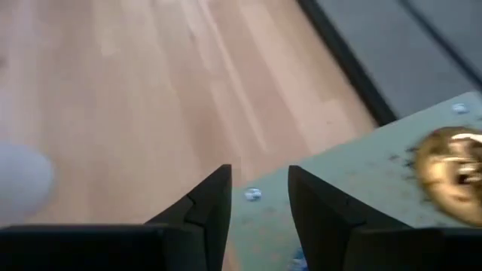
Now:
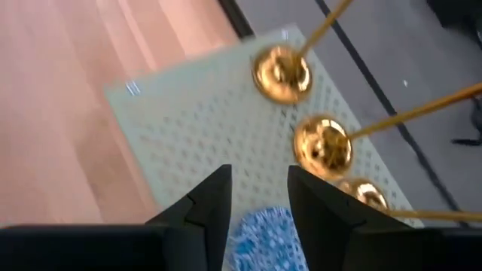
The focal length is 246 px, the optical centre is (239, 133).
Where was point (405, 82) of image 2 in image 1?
out of view
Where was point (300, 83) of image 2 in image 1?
out of view
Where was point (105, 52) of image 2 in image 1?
[211, 120]
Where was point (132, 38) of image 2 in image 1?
[238, 103]
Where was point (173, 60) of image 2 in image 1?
[281, 126]
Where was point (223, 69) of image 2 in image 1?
[371, 167]
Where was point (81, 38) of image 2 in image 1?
[190, 107]
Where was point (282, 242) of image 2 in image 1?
out of view
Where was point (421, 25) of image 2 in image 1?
out of view
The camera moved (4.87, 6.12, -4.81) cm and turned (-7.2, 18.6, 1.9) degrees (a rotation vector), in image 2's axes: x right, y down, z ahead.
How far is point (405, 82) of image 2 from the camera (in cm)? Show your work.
Match in image 1: out of view, so can't triangulate
Depth by eye ≈ 175.6 cm
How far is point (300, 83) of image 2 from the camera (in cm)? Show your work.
Match in image 1: out of view, so can't triangulate
Depth by eye ≈ 24.3 cm
